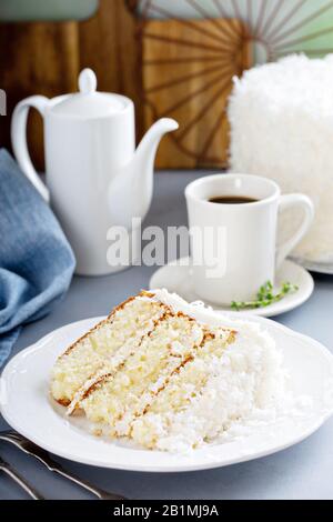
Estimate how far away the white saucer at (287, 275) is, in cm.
101.7
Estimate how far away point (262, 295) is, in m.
0.978
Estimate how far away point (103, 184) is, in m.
1.030
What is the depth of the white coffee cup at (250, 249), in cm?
97.7
